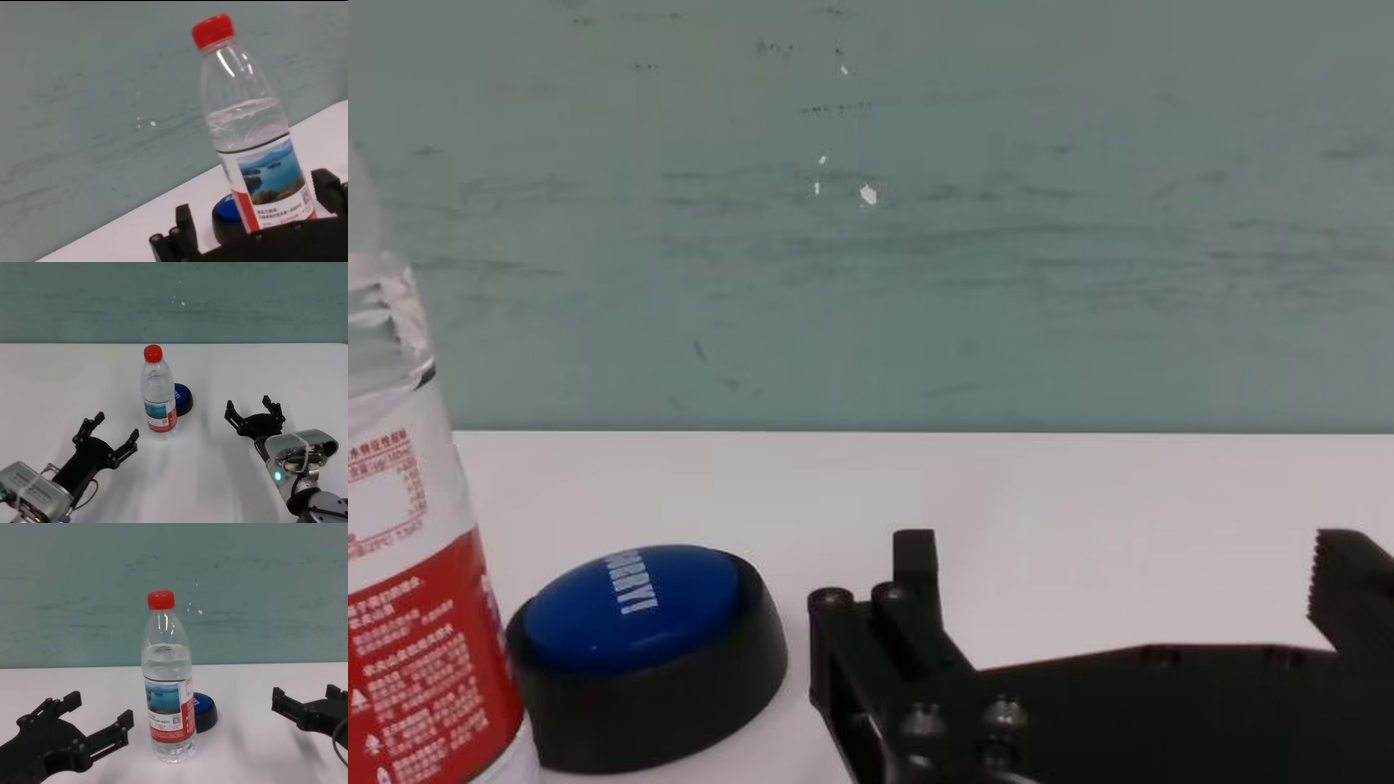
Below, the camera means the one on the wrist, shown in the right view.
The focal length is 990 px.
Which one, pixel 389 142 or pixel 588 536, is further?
pixel 389 142

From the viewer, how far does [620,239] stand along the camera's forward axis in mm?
529

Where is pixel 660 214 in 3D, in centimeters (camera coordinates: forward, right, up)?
(51.8, -11.7, 10.0)

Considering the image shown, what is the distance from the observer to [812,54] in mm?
468

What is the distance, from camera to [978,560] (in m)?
0.379

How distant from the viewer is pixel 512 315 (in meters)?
0.565

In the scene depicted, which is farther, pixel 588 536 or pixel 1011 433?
pixel 1011 433

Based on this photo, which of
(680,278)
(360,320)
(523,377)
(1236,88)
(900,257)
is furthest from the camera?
(523,377)

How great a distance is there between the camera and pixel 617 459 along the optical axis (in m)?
0.523

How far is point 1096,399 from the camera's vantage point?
1.597 feet

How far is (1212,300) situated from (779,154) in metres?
0.219

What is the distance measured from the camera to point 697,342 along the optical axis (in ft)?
1.764

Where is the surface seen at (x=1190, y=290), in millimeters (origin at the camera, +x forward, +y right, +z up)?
(457, 140, 53)

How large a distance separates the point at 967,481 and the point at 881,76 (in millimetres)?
192

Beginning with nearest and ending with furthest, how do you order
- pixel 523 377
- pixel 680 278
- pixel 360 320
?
pixel 360 320 → pixel 680 278 → pixel 523 377

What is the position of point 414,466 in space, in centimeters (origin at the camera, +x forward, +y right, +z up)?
(20.9, -9.9, -1.3)

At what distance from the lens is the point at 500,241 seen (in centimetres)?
55.0

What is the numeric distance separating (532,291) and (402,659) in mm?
379

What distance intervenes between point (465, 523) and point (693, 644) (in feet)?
0.268

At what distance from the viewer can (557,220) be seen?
0.536 metres

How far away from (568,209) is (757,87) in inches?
5.09

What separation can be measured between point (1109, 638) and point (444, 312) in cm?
43.6

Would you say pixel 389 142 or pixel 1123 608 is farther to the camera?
pixel 389 142
